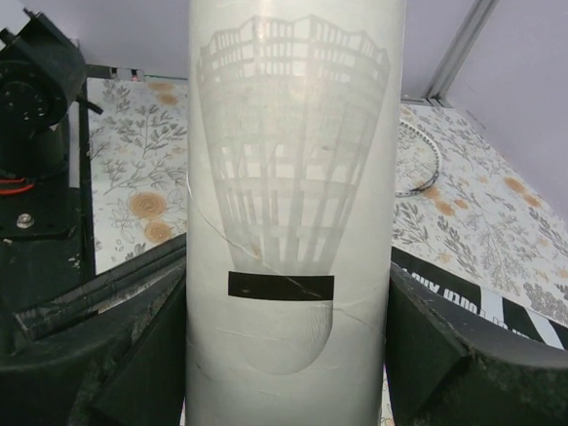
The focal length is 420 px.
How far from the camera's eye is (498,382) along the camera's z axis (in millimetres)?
60

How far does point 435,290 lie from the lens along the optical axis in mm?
454

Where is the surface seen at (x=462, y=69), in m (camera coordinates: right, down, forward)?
(0.379, -0.304, 0.890)

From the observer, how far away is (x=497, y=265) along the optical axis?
55.0 cm

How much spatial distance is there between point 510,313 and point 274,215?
463 millimetres

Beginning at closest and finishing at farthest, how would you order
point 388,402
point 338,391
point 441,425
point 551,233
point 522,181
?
point 441,425 → point 338,391 → point 388,402 → point 551,233 → point 522,181

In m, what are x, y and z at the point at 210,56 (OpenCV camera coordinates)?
(-0.017, -0.037, 0.101)

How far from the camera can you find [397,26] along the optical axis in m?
0.104

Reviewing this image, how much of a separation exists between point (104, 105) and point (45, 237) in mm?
238

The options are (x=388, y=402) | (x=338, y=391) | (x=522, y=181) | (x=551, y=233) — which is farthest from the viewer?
(x=522, y=181)

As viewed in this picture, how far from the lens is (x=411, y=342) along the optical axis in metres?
0.102

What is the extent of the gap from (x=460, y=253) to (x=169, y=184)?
0.376 meters

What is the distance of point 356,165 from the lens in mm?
100

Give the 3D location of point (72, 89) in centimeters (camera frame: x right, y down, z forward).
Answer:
(-18.8, -11.0, 37.7)

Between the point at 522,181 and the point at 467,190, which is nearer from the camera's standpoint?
the point at 467,190

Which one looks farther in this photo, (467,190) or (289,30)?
(467,190)

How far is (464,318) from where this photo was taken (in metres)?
0.090

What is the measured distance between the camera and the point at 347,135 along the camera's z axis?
9.9 cm

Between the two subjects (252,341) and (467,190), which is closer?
(252,341)

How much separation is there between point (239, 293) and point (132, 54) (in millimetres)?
706

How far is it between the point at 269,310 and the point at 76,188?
411 mm

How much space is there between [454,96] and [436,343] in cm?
94.1

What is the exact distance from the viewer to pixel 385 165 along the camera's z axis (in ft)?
0.348
